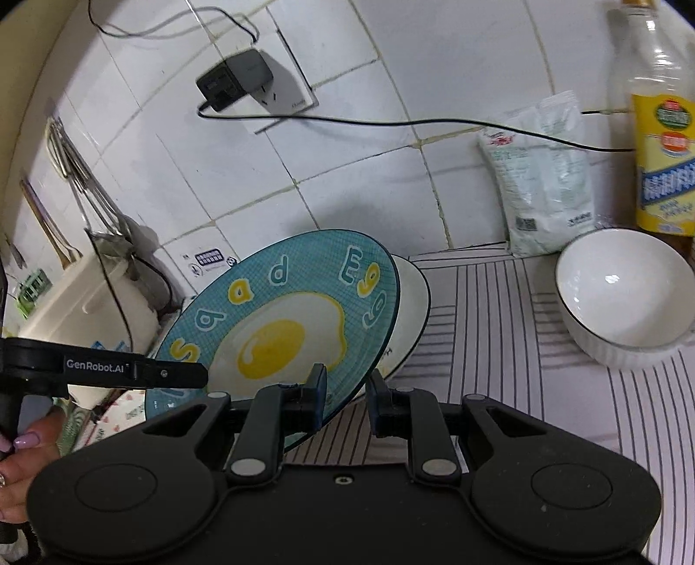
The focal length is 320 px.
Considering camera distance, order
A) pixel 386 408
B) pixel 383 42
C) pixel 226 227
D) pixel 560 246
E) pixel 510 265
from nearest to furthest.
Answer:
1. pixel 386 408
2. pixel 383 42
3. pixel 560 246
4. pixel 510 265
5. pixel 226 227

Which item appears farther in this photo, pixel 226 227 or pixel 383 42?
pixel 226 227

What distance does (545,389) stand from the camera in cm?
19.2

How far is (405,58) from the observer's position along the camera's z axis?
230 millimetres

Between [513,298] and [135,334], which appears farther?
[135,334]

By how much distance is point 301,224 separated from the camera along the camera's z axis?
0.40m

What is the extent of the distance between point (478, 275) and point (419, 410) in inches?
10.07

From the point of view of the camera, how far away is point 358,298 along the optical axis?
0.19m

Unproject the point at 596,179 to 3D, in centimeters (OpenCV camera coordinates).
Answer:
(26.5, -12.6, 24.3)

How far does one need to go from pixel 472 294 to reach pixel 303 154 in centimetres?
23.1

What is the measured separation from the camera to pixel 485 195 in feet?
1.01

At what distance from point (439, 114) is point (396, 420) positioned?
283 mm

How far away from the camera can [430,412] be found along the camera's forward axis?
8.1cm

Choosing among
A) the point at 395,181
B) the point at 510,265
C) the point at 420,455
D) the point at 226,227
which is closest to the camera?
the point at 420,455

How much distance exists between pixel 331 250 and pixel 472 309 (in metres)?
0.14

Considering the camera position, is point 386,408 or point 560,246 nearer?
point 386,408

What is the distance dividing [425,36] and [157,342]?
593 mm

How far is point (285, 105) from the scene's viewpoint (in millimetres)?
285

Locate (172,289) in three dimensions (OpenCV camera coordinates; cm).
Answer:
(-33.5, -2.1, 57.4)

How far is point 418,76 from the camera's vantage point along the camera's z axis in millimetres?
240

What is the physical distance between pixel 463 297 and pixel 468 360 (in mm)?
72

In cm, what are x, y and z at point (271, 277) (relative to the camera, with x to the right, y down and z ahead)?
(-5.6, -1.7, 24.7)

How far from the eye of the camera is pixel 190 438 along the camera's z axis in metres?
0.06
